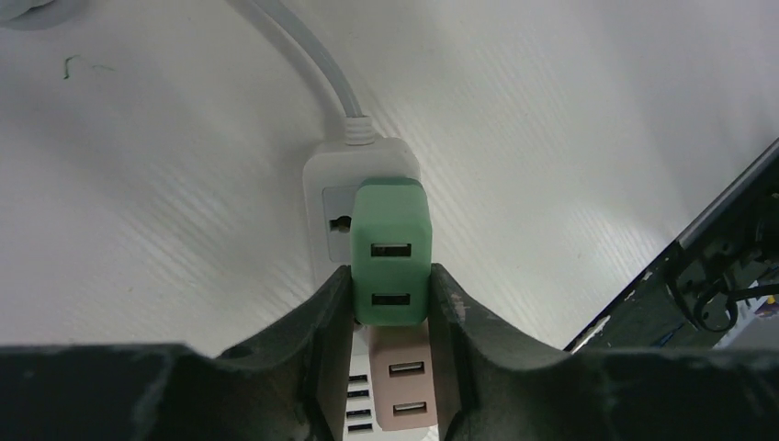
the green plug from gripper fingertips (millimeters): 28
